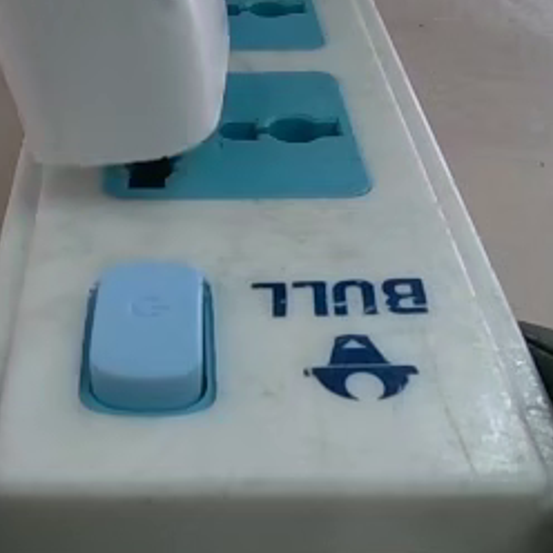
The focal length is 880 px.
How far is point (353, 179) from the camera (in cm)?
10.7
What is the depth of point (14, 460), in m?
0.077
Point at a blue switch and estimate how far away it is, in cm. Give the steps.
Pixel: (148, 317)
Edge pixels: (88, 337), (210, 337)
Apparent span = 210 − 88 = 122 px
Physical span ≈ 1.2 cm
Depth = focal length × physical span ÷ apparent span = 880 × 1.2 ÷ 122 = 8.7 cm
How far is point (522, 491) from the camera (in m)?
0.074
